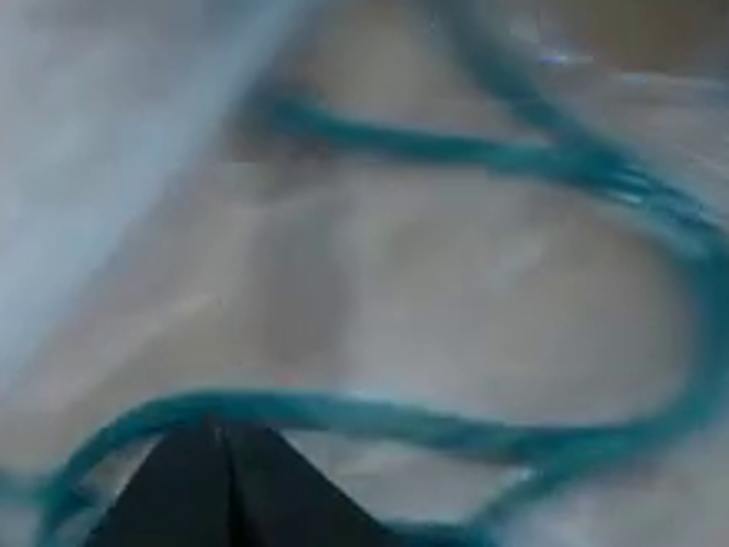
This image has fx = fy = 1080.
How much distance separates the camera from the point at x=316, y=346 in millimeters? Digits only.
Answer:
118
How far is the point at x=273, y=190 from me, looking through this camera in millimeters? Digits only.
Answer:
127
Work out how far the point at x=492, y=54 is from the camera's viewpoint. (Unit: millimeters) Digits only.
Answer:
133
